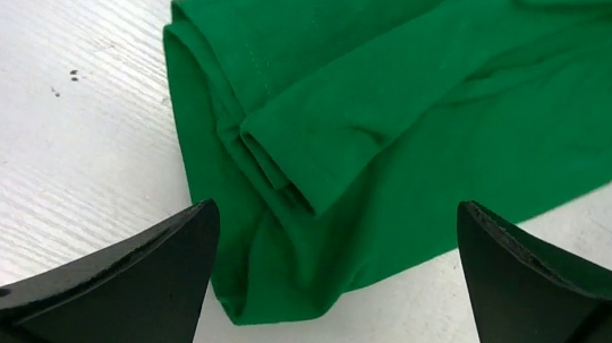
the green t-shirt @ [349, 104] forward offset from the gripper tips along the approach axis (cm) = 7.7
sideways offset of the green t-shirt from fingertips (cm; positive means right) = 0.2
